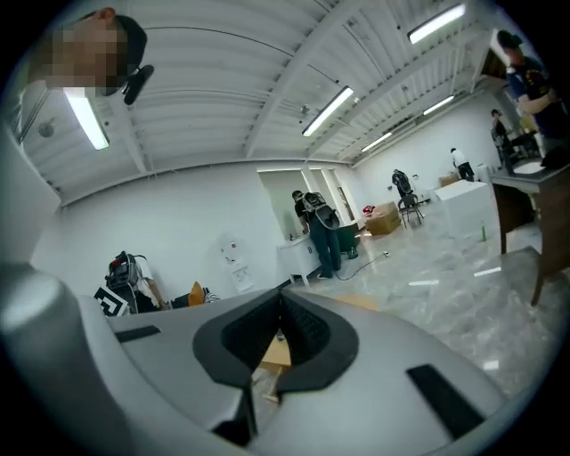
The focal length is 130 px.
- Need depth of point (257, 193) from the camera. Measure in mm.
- 2707 mm
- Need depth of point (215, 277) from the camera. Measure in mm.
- 1920 mm
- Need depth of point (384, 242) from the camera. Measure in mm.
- 2453 mm
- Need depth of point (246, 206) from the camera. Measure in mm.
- 2504 mm
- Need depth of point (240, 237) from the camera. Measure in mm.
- 2299 mm
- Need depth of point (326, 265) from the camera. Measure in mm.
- 2131 mm
